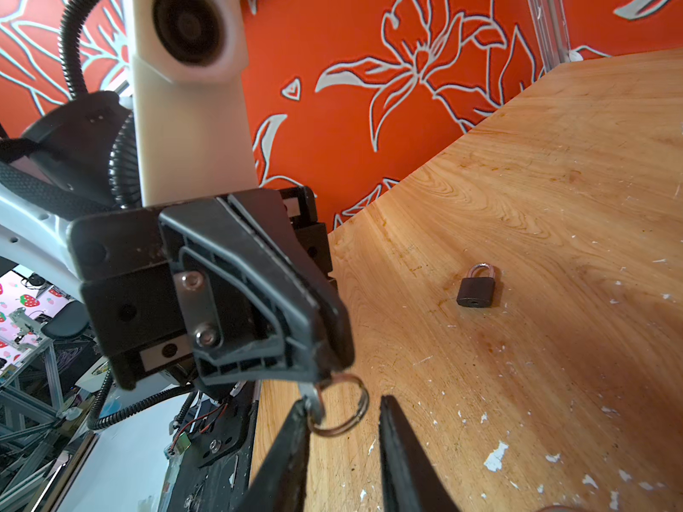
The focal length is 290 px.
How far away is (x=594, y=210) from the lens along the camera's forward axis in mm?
283

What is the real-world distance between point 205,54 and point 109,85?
0.599 m

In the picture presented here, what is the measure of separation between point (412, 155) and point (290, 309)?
0.636 meters

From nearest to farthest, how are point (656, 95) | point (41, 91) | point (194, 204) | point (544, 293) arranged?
point (194, 204) → point (544, 293) → point (656, 95) → point (41, 91)

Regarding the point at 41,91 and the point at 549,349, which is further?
the point at 41,91

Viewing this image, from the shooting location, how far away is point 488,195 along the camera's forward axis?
1.309 ft

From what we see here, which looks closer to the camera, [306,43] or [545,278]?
[545,278]

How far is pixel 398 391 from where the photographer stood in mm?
272

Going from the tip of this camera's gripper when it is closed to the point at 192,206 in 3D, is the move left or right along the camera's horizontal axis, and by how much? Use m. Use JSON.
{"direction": "left", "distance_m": 0.055}

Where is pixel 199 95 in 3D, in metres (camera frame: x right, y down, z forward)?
(-0.054, -0.057, 0.108)

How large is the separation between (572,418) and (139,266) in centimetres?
25.6

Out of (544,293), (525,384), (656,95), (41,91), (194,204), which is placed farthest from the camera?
(41,91)

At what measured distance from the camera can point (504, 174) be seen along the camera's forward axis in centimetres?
41.1

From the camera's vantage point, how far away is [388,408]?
0.086 m

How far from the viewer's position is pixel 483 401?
225 mm

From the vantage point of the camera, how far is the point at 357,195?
2.164ft

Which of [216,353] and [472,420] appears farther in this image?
[472,420]

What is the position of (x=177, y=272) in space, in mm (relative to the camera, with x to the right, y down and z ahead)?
(-59, 5, 104)

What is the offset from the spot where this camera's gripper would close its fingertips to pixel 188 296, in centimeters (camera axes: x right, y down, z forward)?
(-5.6, -3.4, 1.1)

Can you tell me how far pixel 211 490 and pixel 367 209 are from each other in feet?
1.561

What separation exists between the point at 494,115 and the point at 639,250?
0.419 metres

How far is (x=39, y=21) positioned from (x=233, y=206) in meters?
0.673

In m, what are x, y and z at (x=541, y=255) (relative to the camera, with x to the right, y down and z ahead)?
(0.198, -0.001, 0.283)

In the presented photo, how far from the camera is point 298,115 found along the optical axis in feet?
1.877

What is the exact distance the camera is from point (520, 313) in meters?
0.256

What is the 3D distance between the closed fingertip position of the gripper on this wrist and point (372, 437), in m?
0.193

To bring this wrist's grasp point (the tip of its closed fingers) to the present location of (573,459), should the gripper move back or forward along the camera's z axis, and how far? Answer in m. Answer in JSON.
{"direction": "forward", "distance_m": 0.079}
